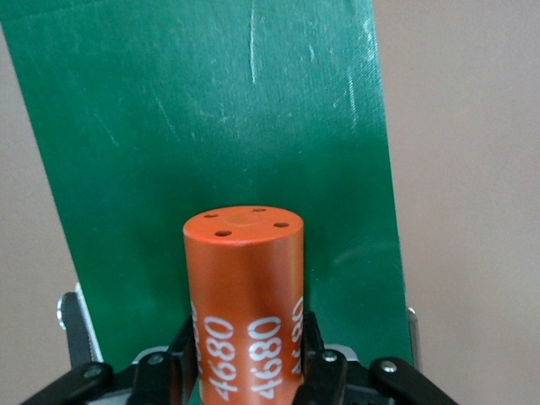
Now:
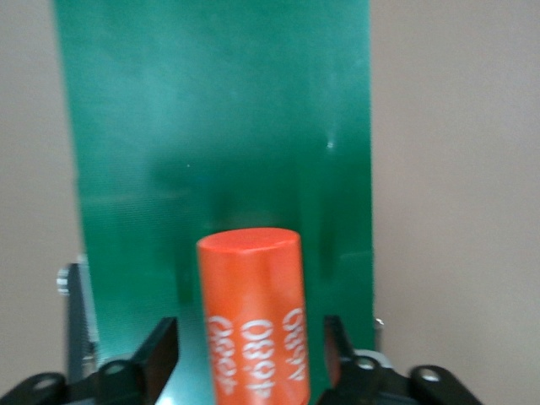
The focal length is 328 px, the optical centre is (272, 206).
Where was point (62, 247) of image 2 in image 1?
[54, 275]
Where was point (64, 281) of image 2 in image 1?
[62, 312]
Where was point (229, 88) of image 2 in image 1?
[218, 74]
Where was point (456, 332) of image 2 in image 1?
[484, 306]
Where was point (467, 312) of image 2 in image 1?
[493, 284]
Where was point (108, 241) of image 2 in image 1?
[104, 267]
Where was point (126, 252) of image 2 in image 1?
[126, 276]
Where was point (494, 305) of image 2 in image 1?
[520, 273]
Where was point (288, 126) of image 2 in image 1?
[291, 109]
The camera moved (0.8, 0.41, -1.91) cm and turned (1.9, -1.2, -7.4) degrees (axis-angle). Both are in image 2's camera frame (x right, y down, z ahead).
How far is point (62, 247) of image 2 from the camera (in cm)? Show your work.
Match in image 1: (54, 275)
Lens distortion: small
Corrected for the turn = (54, 275) rotated by (-1.9, 1.2, 7.4) degrees = (55, 257)
Parallax in y = 257 - 247 = 10 px
Pixels from centre = 257 - 206 = 51 px
Depth = (focal length * move down - pixels from centre * move ahead) / parallax = (328 * 0.41 - 51 * (-1.91)) / 10 = (134.48 - (-97.41)) / 10 = 231.89 / 10 = 23.2 cm
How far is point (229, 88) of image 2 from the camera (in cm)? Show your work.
Match in image 1: (218, 74)
Lens distortion: small
Corrected for the turn = (218, 74) rotated by (-1.9, 1.2, 7.4) degrees = (242, 81)
Parallax in x = 242 - 229 = 13 px
Pixels from centre = 242 - 272 = -30 px
Depth = (focal length * move right - pixels from centre * move ahead) / parallax = (328 * 0.8 - (-30) * (-1.91)) / 13 = (262.4 - 57.3) / 13 = 205.1 / 13 = 15.8 cm
